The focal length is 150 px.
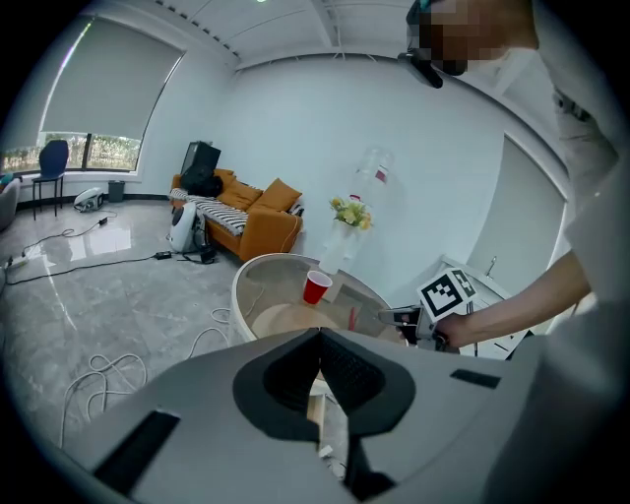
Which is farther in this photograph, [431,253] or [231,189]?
[231,189]

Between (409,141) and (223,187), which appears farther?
(223,187)

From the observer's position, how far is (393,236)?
124.1 centimetres

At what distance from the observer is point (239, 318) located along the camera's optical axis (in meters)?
0.273

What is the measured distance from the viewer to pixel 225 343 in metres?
0.577

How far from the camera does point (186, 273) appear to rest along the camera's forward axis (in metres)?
0.835

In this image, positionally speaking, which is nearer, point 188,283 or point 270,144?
point 188,283

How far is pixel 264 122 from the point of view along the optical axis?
149.2 cm

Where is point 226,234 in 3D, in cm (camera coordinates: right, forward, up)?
(-67.6, 100.6, 13.7)

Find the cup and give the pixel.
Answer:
[317, 288]

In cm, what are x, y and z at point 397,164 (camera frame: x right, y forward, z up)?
(70.6, 112.0, 78.7)

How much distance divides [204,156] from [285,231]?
186.0 cm

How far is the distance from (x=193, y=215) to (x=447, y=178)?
2139mm

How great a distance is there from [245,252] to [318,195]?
0.875 m

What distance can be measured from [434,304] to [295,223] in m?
1.303

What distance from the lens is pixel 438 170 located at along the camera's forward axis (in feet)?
3.261

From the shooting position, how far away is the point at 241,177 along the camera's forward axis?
1.730 meters

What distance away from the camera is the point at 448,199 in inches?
39.70

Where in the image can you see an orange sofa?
(246, 222)
